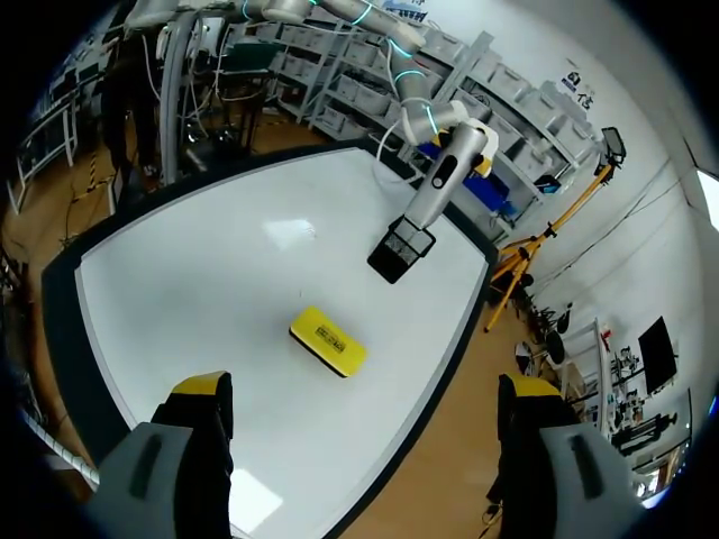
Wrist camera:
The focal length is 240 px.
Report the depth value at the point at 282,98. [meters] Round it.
2.27
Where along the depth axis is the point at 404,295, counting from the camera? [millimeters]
453
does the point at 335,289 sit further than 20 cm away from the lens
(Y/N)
Y
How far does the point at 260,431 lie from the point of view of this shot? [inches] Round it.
9
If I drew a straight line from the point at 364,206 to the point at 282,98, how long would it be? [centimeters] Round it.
290
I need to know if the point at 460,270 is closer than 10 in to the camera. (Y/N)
N
